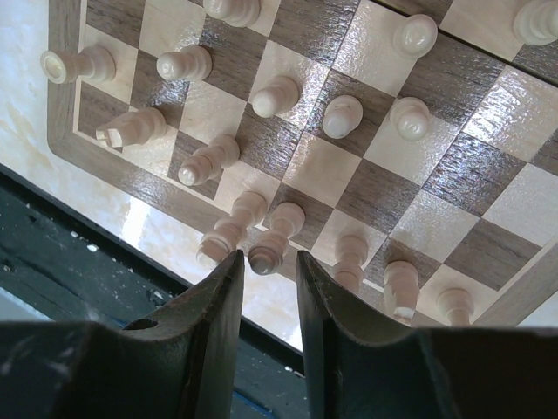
What distance is the pale pawn @ x=266, y=255 from the camera at? Use a full sentence. -> The range from the camera to the pale pawn @ x=266, y=255 is 14.5 cm.
